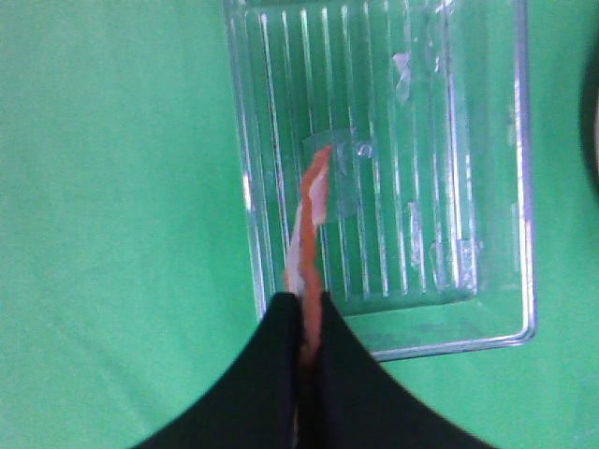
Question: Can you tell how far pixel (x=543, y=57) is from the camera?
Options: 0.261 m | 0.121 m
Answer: 0.261 m

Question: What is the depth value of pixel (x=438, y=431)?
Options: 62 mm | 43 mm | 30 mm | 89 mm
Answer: 62 mm

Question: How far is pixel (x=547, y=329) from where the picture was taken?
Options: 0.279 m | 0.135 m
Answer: 0.279 m

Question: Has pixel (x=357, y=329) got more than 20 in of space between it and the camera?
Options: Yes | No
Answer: No

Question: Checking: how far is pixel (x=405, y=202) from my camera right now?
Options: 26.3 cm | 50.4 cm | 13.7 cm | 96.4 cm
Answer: 26.3 cm

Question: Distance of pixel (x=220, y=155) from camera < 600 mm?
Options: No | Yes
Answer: Yes

